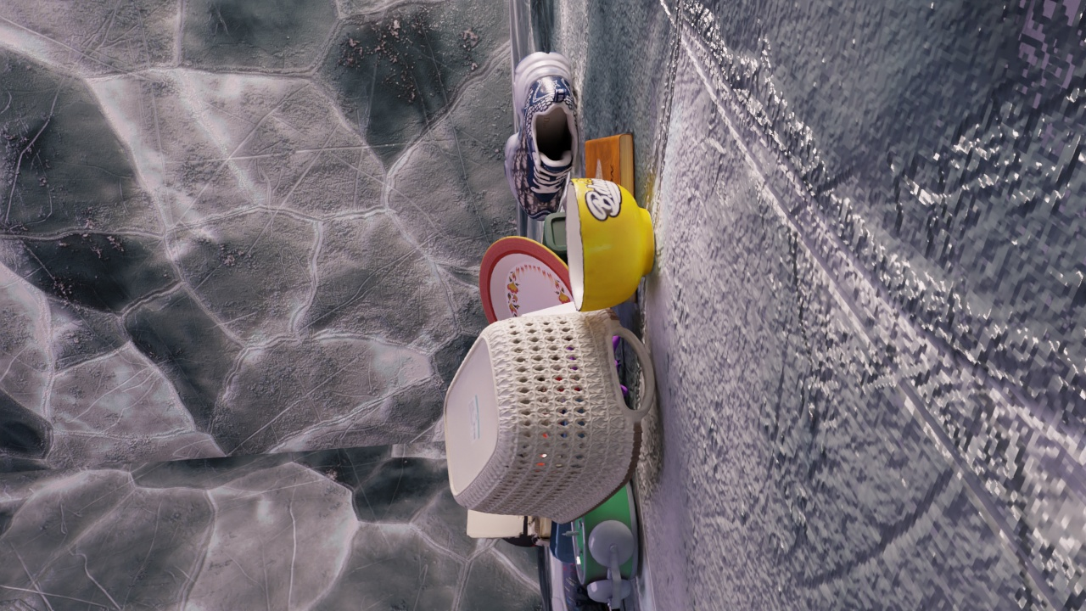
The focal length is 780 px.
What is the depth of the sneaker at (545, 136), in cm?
114.5
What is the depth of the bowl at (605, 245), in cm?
68.4
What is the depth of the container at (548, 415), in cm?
77.1
